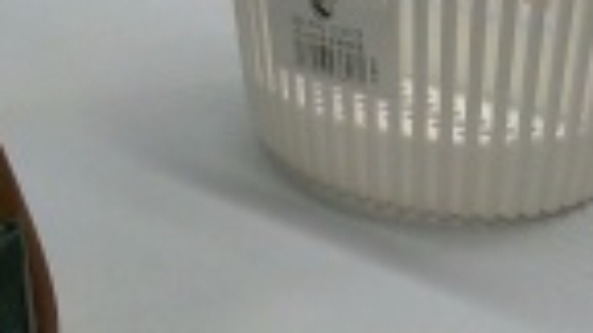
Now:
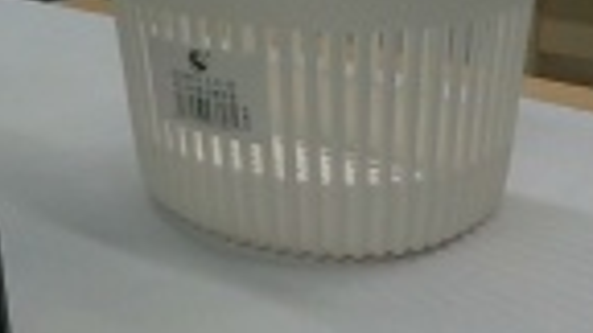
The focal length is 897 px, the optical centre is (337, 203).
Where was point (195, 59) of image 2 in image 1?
[319, 5]
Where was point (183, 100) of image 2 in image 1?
[302, 48]
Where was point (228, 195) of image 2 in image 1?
[349, 151]
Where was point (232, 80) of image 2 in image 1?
[359, 29]
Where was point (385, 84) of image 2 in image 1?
[528, 36]
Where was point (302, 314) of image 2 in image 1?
[430, 285]
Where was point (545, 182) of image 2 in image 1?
out of view
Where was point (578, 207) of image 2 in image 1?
out of view
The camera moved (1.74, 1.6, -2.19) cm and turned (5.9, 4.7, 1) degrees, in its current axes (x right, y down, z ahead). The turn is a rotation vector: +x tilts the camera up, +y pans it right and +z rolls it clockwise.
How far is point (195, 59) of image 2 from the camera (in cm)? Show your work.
Same point in image 1: (319, 5)
Lens distortion: small
With the camera's turn undone = (319, 5) rotated by (-5.9, -4.7, -1) degrees = (243, 100)
Parallax in x = 243 - 195 = 48 px
Pixels from centre = 243 - 337 = -94 px
Depth = (focal length * move right - pixels from centre * move ahead) / parallax = (897 * 1.74 - (-94) * (-2.19)) / 48 = (1560.78 - 205.86) / 48 = 1354.92 / 48 = 28.2 cm
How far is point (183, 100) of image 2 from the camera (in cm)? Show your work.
Same point in image 1: (302, 48)
Lens distortion: small
With the camera's turn undone = (302, 48) rotated by (-5.9, -4.7, -1) degrees = (227, 142)
Parallax in x = 227 - 183 = 44 px
Pixels from centre = 227 - 337 = -110 px
Depth = (focal length * move right - pixels from centre * move ahead) / parallax = (897 * 1.74 - (-110) * (-2.19)) / 44 = (1560.78 - 240.9) / 44 = 1319.88 / 44 = 30.0 cm
